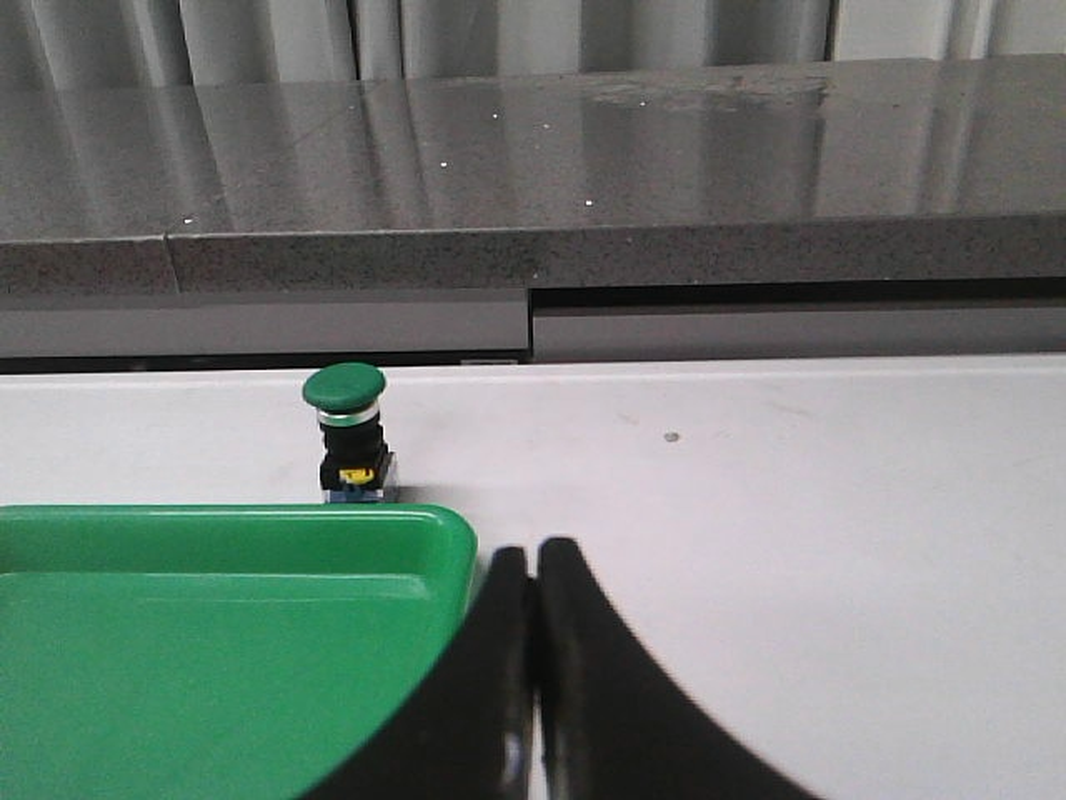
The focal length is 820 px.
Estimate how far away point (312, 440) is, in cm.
48.2
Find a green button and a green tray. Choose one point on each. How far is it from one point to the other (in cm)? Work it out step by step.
Green button: at (342, 387), depth: about 37.7 cm
Green tray: at (209, 650), depth: about 34.0 cm
Offset across the image: about 11.7 cm
Depth offset = 37.7 - 34.0 = 3.7 cm
Distance = sqrt(offset across the image^2 + depth offset^2) = sqrt(11.7^2 + 3.7^2) = 12.3 cm
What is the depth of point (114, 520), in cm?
38.1
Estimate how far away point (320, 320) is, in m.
0.55
